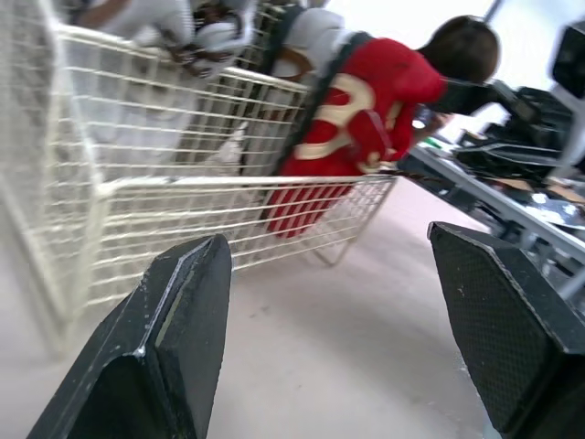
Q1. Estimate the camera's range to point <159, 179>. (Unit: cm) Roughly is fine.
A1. 15

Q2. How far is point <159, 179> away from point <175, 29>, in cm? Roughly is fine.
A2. 8

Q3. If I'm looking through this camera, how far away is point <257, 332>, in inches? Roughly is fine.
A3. 9

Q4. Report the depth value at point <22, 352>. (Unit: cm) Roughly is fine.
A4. 16

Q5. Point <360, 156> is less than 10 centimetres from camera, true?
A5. no

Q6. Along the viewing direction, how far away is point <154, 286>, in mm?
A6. 66

